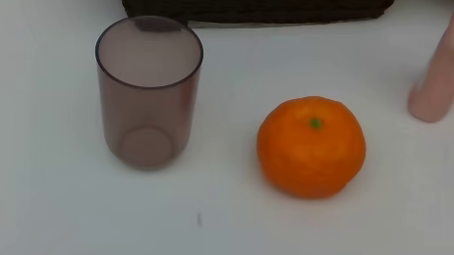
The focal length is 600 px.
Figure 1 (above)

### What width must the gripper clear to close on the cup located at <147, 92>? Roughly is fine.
The width across the cup located at <147, 92> works out to 64 millimeters.

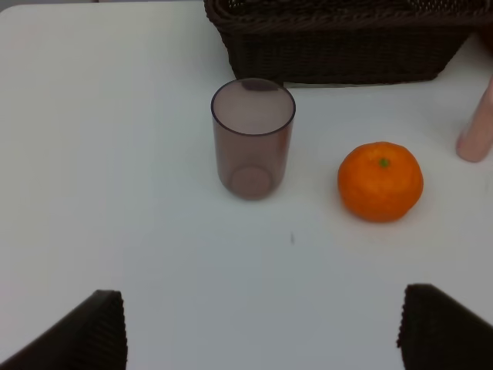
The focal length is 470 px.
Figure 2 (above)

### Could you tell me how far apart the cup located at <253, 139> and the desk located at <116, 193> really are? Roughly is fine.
Measured point to point, the cup located at <253, 139> and the desk located at <116, 193> are 155 millimeters apart.

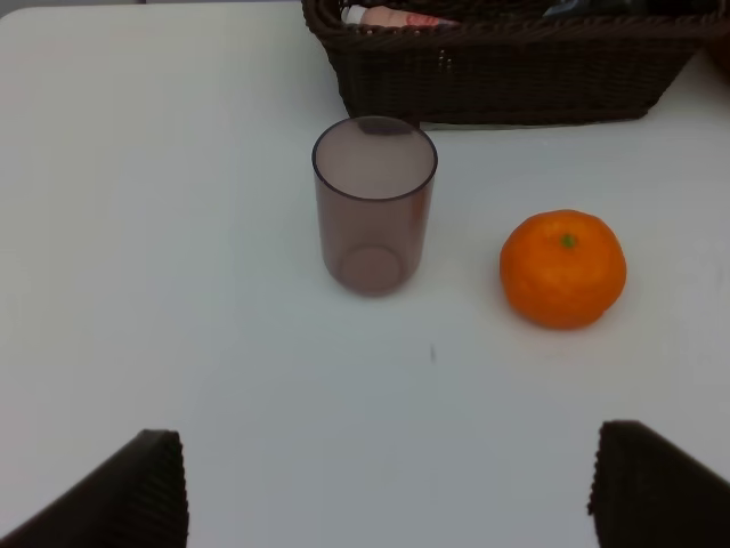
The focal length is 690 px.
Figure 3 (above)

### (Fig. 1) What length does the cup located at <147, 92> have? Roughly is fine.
The estimate for the length of the cup located at <147, 92> is 112 millimeters.

